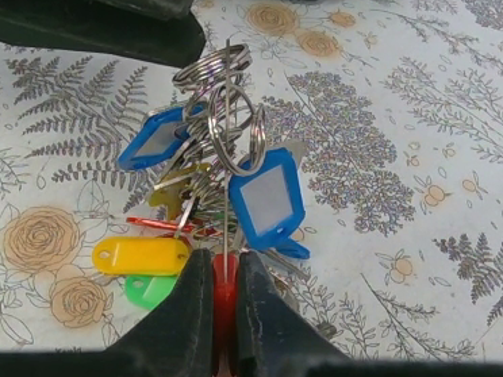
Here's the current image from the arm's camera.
Adding atmospheric haze in post, where far objects fade toward gray, which of the yellow tag at x=126, y=254 or the blue tag at x=265, y=199 would keep more of its original color? -> the blue tag
For someone standing across from the camera and looking straight back at it, is the blue tag at x=265, y=199 to the right or left of the green tag at x=145, y=291? -> left
Shifting the green tag at x=145, y=291 which way, right or left in the camera view, would widen the horizontal gap between it and the blue tag at x=265, y=199? -> left
After mirroring the image top-to-bottom, which would appear higher, the green tag at x=145, y=291 or the blue tag at x=265, y=199? -> the green tag
Comparing closeness to the camera, which of these claims is a mistake: the blue tag at x=265, y=199 is nearer or the green tag at x=145, y=291 is nearer? -> the green tag is nearer
Would pushing the yellow tag at x=126, y=254 toward the gripper mean moving it rightward in the camera's view? -> yes
